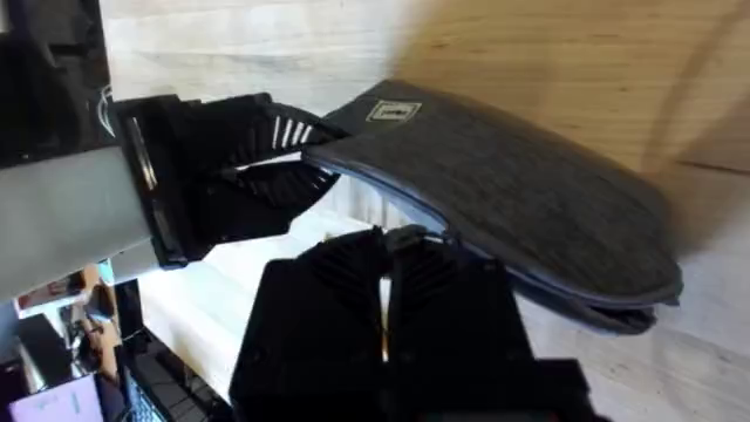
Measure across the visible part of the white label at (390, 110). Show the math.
Actual span ≈ 3.2 cm
Edge pixels: (372, 110), (417, 110)
Apparent span = 417 - 372 = 45 px
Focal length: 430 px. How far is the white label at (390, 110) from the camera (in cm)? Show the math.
Depth = focal length · actual span / apparent span = 430 · 3.2 / 45 = 30.6 cm
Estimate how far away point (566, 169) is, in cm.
24.6
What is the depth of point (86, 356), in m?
1.587
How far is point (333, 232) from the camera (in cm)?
41.4
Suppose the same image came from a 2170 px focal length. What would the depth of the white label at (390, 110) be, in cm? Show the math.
Depth = focal length · actual span / apparent span = 2170 · 3.2 / 45 = 154.3 cm
